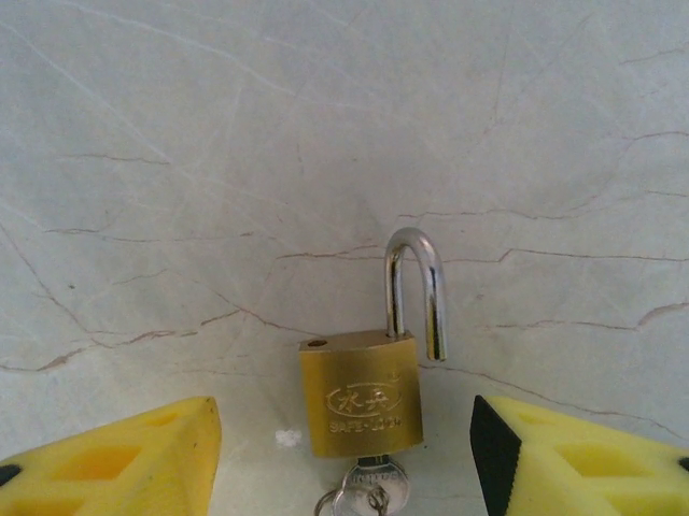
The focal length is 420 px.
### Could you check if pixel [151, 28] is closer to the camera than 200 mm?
Yes

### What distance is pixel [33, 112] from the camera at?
92 mm

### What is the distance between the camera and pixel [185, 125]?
92 mm

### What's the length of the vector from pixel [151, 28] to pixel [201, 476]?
94 mm

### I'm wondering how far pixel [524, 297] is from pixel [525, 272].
6 mm

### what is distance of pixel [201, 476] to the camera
83 mm

